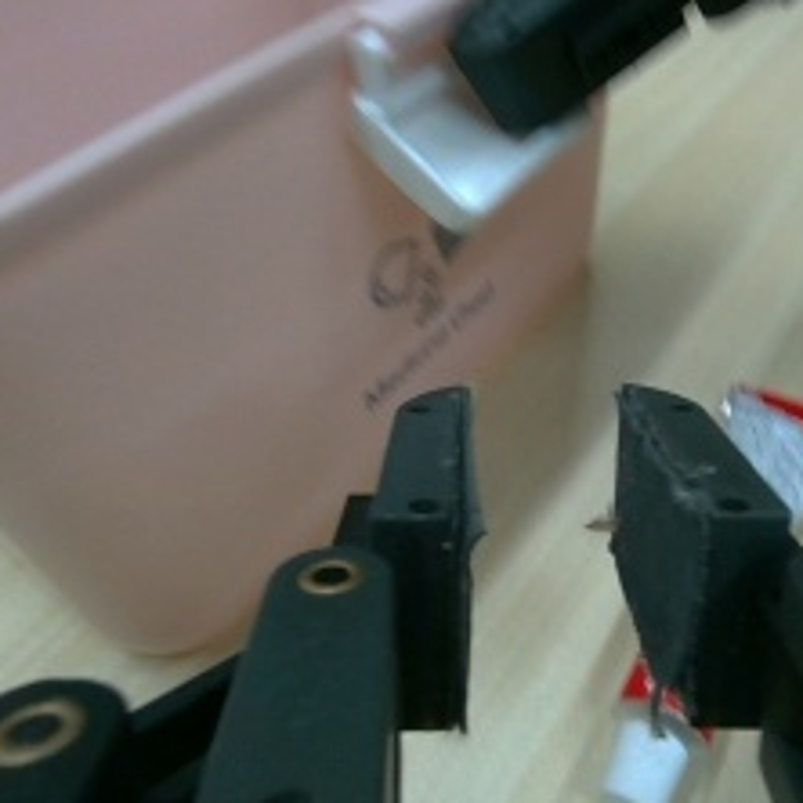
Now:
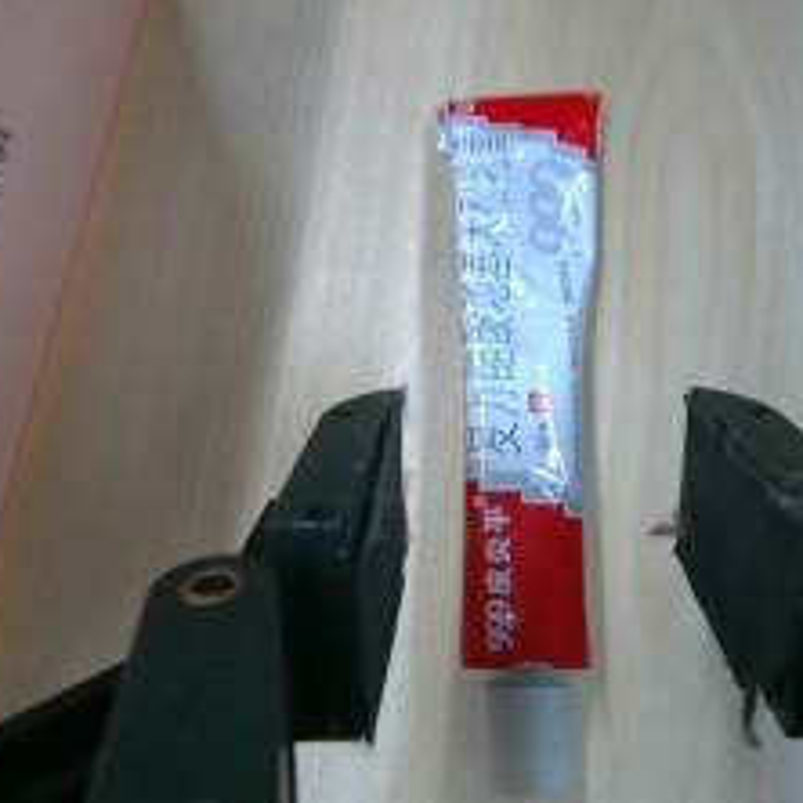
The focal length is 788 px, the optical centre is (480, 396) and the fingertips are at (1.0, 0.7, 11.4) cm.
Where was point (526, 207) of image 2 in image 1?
[770, 459]
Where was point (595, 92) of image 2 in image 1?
out of view
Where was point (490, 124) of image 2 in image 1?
[763, 404]
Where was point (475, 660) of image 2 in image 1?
[632, 693]
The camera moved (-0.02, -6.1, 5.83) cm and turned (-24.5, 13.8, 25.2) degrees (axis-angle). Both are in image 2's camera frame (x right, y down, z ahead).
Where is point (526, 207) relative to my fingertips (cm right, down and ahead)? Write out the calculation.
Same point in image 1: (770, 459)
Lens distortion: small
Corrected for the turn = (770, 459) rotated by (24.5, -13.8, -25.2) degrees = (511, 30)
Shift in y = 30 - 207 = -177 px
Pixels from centre = 30 - 396 = -366 px
Depth = (focal length · move down - pixels from centre · move ahead) / shift = (788 · (-6.1) - (-366) · 5.83) / (-177) = (-4806.8 - (-2133.78)) / (-177) = -2673.02 / (-177) = 15.1 cm
Right of the camera = (x - centre x) · depth / focal length = (526 - 480) · 15.1 / 788 = 0.9 cm
Down from the camera = (y - centre y) · depth / focal length = (207 - 396) · 15.1 / 788 = -3.6 cm
Offset = (right, down, depth) - fingertips = (0.9, -3.6, 15.1) - (1.0, 0.7, 11.4) = (-0.1, -4.3, 3.7) cm
Would closing now pinch that exact spot? no
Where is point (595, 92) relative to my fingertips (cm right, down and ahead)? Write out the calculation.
Same point in image 1: out of view, so can't triangulate
Depth ≈ 16.2 cm
Right of the camera = (x - centre x) · depth / focal length = (595 - 480) · 16.2 / 788 = 2.4 cm
Down from the camera = (y - centre y) · depth / focal length = (92 - 396) · 16.2 / 788 = -6.2 cm
Offset = (right, down, depth) - fingertips = (2.4, -6.2, 16.2) - (1.0, 0.7, 11.4) = (1.4, -6.9, 4.8) cm
Would closing now pinch that exact spot? no
